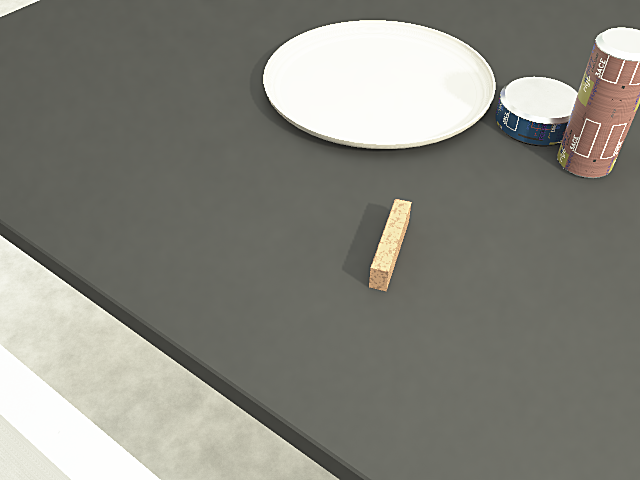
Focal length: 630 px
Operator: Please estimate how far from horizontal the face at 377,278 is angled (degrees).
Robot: 90 deg.
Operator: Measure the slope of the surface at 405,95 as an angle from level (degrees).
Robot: 0 deg.
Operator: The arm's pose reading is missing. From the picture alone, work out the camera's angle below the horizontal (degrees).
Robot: 46 deg.
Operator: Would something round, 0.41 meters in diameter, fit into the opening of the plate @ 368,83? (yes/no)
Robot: No.
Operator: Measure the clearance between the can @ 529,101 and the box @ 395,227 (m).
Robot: 0.17 meters.
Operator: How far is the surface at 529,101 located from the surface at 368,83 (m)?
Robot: 0.18 meters.
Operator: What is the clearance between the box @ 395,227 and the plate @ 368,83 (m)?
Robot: 0.09 meters.
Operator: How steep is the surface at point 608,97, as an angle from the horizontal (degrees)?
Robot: 90 deg.
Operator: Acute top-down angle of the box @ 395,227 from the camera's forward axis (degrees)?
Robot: 18 deg.
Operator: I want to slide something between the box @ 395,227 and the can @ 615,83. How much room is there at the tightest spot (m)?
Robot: 0.17 meters.
